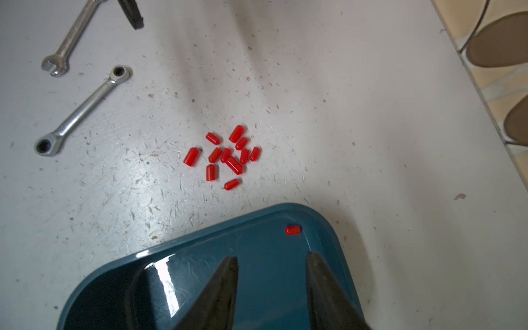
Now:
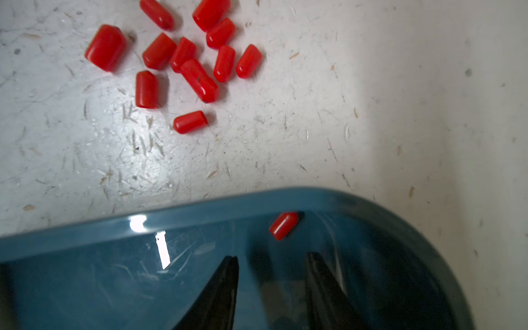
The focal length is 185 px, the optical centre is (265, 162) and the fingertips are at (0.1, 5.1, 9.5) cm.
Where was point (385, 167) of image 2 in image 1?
[324, 192]
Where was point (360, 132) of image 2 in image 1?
[310, 177]
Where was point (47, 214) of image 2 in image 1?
[163, 239]
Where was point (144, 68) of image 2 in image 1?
[208, 163]
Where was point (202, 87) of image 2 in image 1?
[235, 167]
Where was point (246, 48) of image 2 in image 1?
[253, 147]
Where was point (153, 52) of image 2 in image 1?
[213, 155]
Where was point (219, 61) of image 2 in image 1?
[242, 155]
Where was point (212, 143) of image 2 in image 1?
[241, 192]
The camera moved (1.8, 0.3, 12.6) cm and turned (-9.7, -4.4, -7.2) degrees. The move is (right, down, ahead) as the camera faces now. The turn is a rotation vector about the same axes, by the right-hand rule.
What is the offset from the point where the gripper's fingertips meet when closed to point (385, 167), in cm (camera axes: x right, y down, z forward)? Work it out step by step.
In image 1: (324, 192)
Lens distortion: small
With the camera's turn undone = (324, 192) rotated by (9.7, 4.4, 7.2) degrees = (337, 169)
Shift in x = 337 − 385 = -48 px
Pixels from centre = 337 − 265 = 72 px
Depth = (focal length × move right − pixels from centre × move ahead) / shift = (185 × 1.8 − 72 × 12.6) / (-48) = (333 − 907.2) / (-48) = -574.2 / (-48) = 12.0 cm
Right of the camera = (x − centre x) × depth / focal length = (385 − 265) × 12.0 / 185 = 7.8 cm
Down from the camera = (y − centre y) × depth / focal length = (167 − 162) × 12.0 / 185 = 0.3 cm
From the fingertips = (right, down, depth) − fingertips = (7.8, 0.3, 12.0) − (0.1, 5.1, 9.5) = (7.7, -4.8, 2.5) cm
Between the fingers? no
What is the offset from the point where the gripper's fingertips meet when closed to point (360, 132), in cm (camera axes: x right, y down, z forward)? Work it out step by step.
In image 1: (310, 177)
Lens distortion: small
With the camera's turn undone = (310, 177) rotated by (9.7, 4.4, 7.2) degrees = (325, 152)
Shift in x = 325 − 360 = -35 px
Pixels from centre = 325 − 265 = 60 px
Depth = (focal length × move right − pixels from centre × move ahead) / shift = (185 × 1.8 − 60 × 12.6) / (-35) = (333 − 756) / (-35) = -423 / (-35) = 12.1 cm
Right of the camera = (x − centre x) × depth / focal length = (360 − 265) × 12.1 / 185 = 6.2 cm
Down from the camera = (y − centre y) × depth / focal length = (132 − 162) × 12.1 / 185 = -2.0 cm
From the fingertips = (right, down, depth) − fingertips = (6.2, -2.0, 12.1) − (0.1, 5.1, 9.5) = (6.1, -7.1, 2.6) cm
Between the fingers? no
